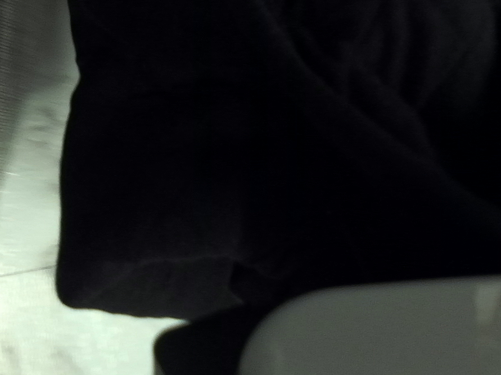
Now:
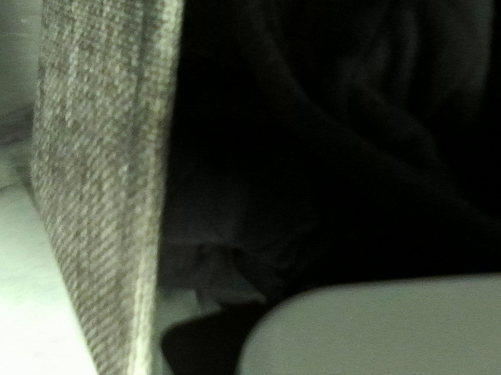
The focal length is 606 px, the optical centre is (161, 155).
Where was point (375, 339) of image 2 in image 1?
on the gripper
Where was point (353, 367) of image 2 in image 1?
on the gripper
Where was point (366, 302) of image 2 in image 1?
on the gripper
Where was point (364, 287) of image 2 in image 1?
on the gripper
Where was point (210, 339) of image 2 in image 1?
on the gripper
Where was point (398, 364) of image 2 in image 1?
on the gripper
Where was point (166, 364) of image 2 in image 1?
on the gripper
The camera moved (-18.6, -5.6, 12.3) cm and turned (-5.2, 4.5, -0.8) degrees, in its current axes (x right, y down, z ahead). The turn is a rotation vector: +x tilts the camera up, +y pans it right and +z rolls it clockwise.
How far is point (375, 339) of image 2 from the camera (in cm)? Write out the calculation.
In image 1: it moves with the camera, so can't triangulate
Depth by eye ≈ 7.0 cm
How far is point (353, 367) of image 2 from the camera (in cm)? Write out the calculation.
In image 1: it moves with the camera, so can't triangulate
Depth by eye ≈ 6.7 cm
